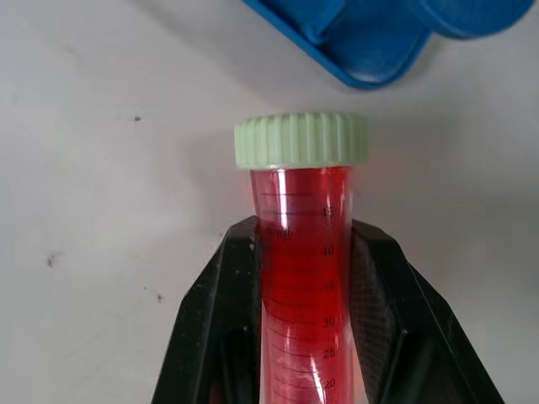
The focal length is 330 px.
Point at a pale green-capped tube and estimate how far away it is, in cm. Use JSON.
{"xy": [289, 140], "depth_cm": 8.2}
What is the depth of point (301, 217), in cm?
8.6
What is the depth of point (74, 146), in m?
0.10
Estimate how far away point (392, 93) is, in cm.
9.9
